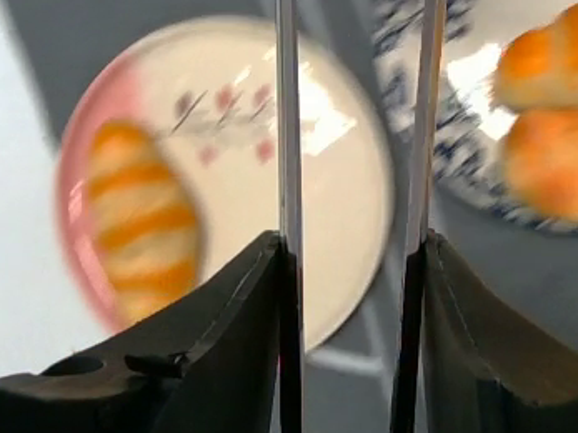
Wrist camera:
- measured depth of the spot at (14, 283): 46cm
- the spot at (310, 337) distance from viewpoint: 38cm
- proximity winner the spot at (69, 60) vs the spot at (125, 223): the spot at (125, 223)
- camera depth of the spot at (303, 149): 38cm
